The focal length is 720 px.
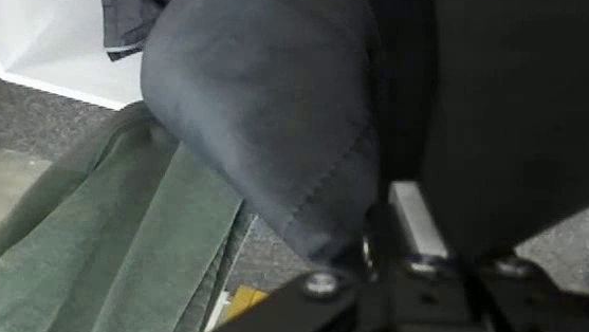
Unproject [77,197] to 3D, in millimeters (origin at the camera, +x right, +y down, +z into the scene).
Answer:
(-124, 18, 412)

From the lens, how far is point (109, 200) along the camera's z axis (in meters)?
0.425

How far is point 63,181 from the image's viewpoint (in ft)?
1.427

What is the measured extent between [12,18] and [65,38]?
0.352 ft

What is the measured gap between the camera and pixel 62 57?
4.016 ft

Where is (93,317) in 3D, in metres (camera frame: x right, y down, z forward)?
(-0.110, 0.083, 0.397)

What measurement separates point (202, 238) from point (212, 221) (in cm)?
1.3

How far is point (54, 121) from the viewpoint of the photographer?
246.9 centimetres

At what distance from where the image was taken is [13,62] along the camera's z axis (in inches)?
47.09

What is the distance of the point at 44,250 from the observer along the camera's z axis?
1.271 ft

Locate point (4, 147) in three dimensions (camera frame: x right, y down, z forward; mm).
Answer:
(-1076, -70, 2670)

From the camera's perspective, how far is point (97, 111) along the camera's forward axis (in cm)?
236.3

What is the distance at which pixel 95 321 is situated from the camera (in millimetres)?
383

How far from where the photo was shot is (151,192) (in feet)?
1.453
